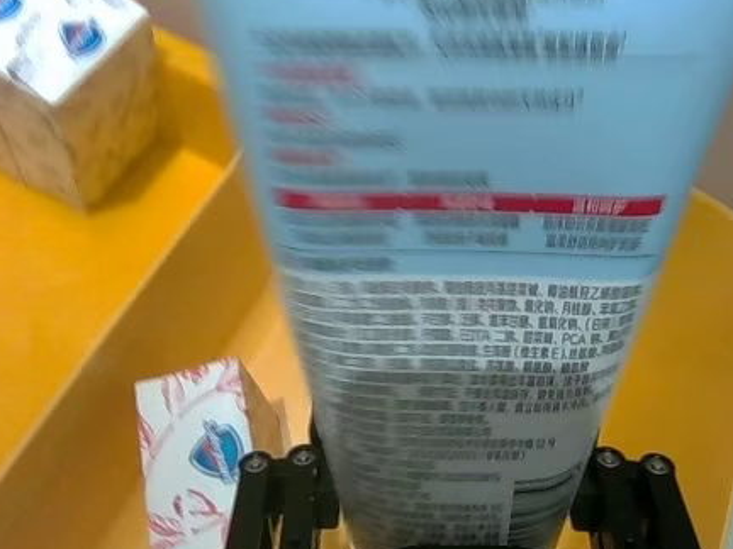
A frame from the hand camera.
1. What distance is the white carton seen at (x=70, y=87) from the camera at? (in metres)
0.255m
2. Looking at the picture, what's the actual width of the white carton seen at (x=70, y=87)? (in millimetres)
82mm
